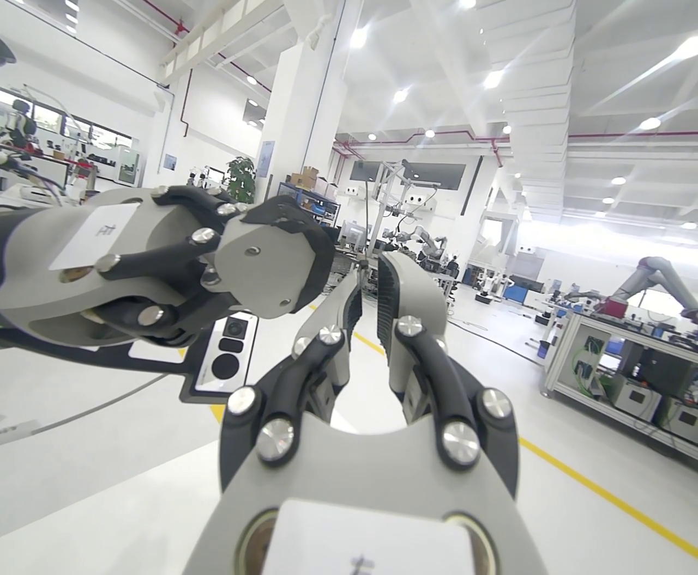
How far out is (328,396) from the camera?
0.276 feet

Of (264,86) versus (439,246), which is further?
(264,86)

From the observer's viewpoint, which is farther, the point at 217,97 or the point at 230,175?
the point at 217,97

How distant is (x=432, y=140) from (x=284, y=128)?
13.829 feet

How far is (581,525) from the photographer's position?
1166 millimetres

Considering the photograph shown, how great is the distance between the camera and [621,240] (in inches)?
235.77

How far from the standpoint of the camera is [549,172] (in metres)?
5.52

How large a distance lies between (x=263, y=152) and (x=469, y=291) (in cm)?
616.0

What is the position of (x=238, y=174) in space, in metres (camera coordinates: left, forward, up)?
(2.626, 4.840, 1.892)

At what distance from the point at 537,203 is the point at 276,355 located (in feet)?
24.87

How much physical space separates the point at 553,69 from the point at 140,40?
8.80m

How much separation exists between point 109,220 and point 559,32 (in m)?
5.13

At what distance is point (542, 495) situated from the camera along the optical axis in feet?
4.20

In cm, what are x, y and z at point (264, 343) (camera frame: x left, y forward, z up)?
(83.6, 192.4, -59.6)

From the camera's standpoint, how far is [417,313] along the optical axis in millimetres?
94

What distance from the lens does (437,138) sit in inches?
263.61

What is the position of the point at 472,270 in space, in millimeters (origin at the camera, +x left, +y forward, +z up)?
(-2994, 7076, -56)

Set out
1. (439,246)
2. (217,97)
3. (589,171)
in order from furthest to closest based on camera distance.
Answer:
(217,97)
(589,171)
(439,246)

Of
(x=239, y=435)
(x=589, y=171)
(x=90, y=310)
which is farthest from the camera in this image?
(x=589, y=171)

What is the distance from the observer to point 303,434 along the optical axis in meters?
0.06

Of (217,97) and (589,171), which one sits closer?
(589,171)

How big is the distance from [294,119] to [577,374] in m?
5.62

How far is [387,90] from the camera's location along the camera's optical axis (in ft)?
18.44
